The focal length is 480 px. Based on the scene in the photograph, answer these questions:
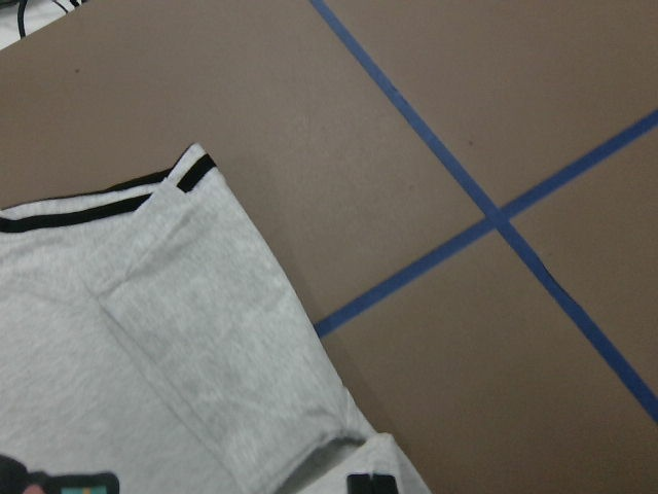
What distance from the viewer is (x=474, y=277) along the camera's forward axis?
0.31m

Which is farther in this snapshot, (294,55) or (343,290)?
(294,55)

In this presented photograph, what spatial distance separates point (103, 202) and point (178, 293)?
10.4 cm

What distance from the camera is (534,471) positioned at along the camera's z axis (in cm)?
26.1

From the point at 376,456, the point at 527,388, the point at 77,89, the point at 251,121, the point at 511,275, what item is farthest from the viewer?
the point at 77,89

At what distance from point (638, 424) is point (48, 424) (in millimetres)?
358

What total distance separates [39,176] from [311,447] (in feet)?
1.01

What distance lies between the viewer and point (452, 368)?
0.29 meters

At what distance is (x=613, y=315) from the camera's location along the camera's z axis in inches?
11.26

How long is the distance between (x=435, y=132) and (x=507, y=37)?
4.12 inches

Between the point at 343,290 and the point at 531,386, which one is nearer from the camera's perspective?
the point at 531,386

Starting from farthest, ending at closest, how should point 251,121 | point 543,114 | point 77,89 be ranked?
point 77,89 > point 251,121 > point 543,114

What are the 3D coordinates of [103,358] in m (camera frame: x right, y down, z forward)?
(-0.153, 0.076, 0.321)

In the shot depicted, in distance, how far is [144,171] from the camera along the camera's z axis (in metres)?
0.38

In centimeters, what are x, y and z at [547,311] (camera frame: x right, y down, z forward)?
(13.4, 4.0, 29.2)

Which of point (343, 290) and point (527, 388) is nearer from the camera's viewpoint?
point (527, 388)

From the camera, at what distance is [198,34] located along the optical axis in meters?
0.43

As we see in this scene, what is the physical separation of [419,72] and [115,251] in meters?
0.27

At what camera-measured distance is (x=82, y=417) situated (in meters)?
0.31

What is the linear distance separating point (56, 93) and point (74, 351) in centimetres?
24.2

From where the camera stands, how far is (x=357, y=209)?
0.34 meters

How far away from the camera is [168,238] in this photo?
0.34 metres

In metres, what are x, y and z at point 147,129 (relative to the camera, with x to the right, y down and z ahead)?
(-0.151, -0.096, 0.394)
